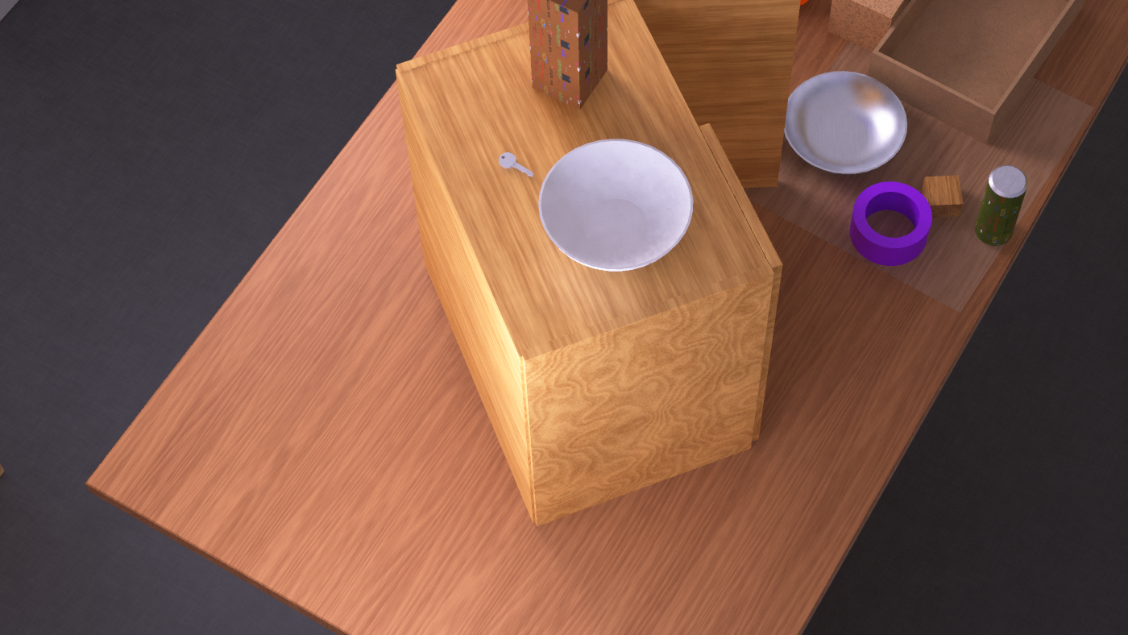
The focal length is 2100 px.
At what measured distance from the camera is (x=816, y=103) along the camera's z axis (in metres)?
3.071

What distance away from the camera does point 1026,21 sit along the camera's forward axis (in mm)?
3150

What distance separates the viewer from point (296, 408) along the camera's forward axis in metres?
2.857

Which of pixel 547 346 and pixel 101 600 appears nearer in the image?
pixel 547 346

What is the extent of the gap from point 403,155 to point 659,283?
760mm

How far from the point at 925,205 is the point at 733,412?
0.471 metres

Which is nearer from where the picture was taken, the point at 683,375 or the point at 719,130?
the point at 683,375

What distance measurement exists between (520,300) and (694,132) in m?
0.308

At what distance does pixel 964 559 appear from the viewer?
3.603 meters

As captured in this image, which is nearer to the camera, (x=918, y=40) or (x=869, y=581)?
(x=918, y=40)

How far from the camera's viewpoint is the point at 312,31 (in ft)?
13.738

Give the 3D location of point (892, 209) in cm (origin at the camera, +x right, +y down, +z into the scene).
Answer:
(46.9, -15.4, 299.2)

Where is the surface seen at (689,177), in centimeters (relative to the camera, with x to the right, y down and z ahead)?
(14.8, -16.5, 247.8)

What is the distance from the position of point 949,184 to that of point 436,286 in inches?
29.20

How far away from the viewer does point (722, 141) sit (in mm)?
2908

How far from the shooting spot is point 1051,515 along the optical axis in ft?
11.943

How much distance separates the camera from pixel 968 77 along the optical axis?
310.1 cm
